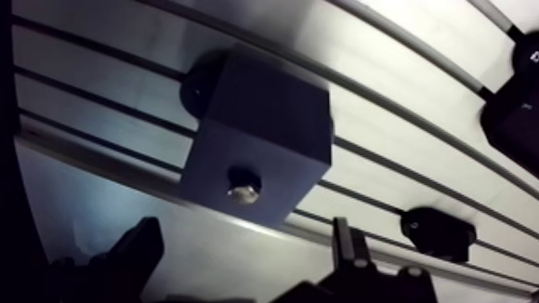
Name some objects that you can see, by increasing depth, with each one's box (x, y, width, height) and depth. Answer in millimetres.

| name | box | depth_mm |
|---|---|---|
| black box | [179, 51, 154, 176] | 193 |
| black plastic part | [179, 52, 48, 67] | 228 |
| black plastic part | [401, 207, 76, 56] | 341 |

